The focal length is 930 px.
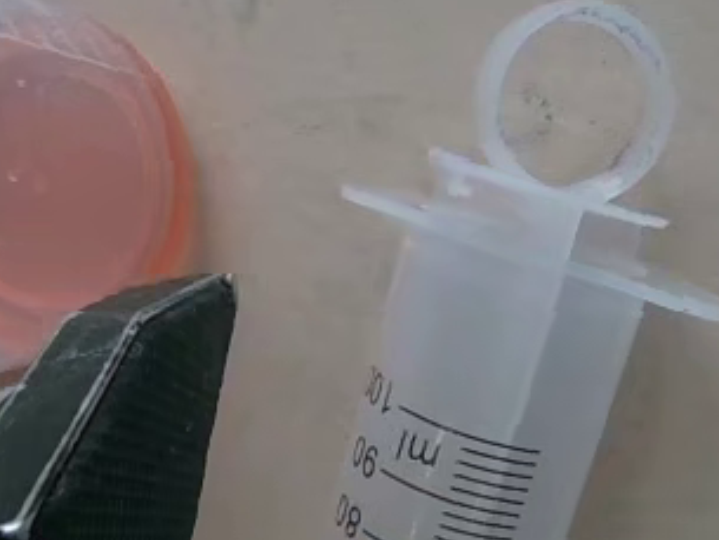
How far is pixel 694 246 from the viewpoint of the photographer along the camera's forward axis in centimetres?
13.4

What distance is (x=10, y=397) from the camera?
7.6 cm

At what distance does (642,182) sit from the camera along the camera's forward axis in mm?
137

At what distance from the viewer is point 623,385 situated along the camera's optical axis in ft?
0.44

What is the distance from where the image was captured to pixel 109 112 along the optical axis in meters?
0.16

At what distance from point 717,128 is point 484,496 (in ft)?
0.21

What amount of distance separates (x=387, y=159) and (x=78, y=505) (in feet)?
0.31

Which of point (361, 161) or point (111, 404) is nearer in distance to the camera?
point (111, 404)

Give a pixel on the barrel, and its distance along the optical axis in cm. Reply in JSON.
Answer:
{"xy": [453, 489], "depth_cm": 12.7}

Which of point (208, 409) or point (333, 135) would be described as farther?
point (333, 135)

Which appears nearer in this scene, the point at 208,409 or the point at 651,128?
the point at 208,409

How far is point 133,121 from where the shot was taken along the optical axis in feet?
0.53

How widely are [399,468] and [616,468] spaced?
0.107ft

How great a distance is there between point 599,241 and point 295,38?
6.4cm

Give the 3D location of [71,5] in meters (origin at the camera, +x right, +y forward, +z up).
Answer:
(-0.052, 0.174, 0.048)

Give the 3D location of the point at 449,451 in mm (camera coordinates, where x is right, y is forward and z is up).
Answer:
(12, 127, -25)

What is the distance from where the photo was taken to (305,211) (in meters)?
0.16

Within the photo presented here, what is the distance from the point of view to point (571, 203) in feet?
0.41
